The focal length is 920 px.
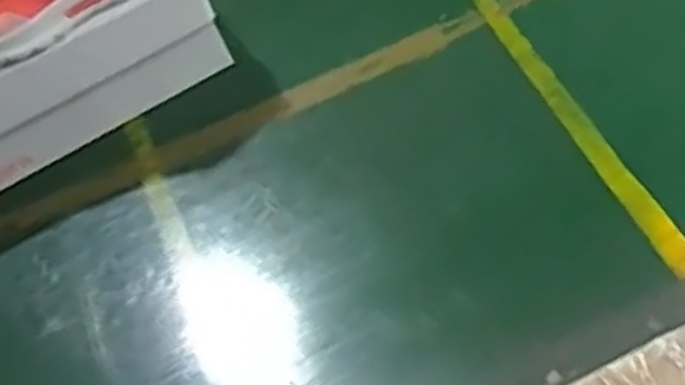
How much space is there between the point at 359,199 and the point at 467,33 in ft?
0.686

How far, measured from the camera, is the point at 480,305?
710 millimetres

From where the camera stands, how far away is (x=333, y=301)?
29.37 inches

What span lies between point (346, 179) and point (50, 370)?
272 millimetres

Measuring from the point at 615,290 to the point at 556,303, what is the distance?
0.154 feet

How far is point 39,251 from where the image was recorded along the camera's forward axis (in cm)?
85.3

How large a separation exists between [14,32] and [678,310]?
1.896 feet

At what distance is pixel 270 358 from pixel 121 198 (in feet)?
0.754

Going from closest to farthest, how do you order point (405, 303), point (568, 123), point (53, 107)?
point (405, 303) < point (568, 123) < point (53, 107)

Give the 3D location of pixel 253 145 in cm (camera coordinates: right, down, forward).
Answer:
(-7.7, -4.3, 86.8)

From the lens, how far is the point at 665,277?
2.236 feet

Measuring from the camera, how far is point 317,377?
2.337 ft

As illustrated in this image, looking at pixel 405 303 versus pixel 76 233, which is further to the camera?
pixel 76 233

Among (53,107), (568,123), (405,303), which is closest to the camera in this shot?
(405,303)

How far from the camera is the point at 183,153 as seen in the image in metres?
0.894

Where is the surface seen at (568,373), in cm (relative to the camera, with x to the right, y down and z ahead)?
(16.5, 13.4, 66.0)

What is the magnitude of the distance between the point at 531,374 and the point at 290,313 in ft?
0.661

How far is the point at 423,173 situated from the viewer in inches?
30.83

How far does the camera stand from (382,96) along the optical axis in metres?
0.847

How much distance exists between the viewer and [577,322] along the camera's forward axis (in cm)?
68.0

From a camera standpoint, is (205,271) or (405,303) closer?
(405,303)

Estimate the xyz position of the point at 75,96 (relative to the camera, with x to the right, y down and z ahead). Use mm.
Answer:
(-229, -86, 878)

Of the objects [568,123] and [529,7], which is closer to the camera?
[568,123]
